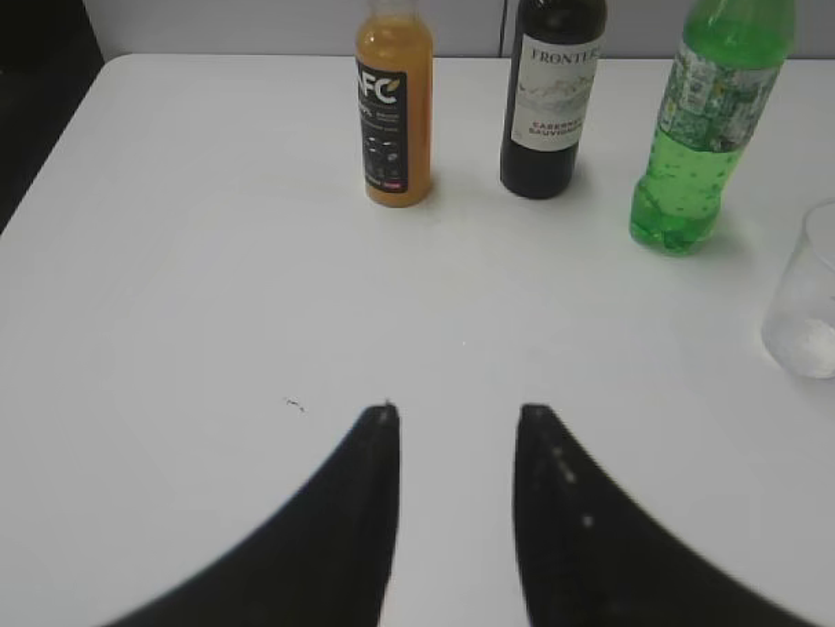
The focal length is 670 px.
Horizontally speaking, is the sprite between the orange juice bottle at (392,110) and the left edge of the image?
no
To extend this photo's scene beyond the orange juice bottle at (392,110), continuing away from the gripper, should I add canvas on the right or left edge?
left
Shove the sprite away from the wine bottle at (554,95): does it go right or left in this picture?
right
